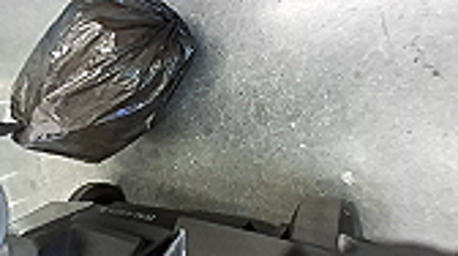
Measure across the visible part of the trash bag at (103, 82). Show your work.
Actual size ≈ 21.0 cm
Opposite edges: (40, 44), (157, 114)
Apparent size = √((157 − 40)² + (114 − 44)²) = 136 px
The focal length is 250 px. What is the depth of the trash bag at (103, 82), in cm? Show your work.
Depth = focal length × actual size / apparent size = 250 × 21.0 / 136 = 38.6 cm
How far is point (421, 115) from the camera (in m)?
0.319
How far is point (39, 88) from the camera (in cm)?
38.4
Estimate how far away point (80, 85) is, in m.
0.367
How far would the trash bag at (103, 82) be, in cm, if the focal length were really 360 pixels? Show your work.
Depth = focal length × actual size / apparent size = 360 × 21.0 / 136 = 55.6 cm
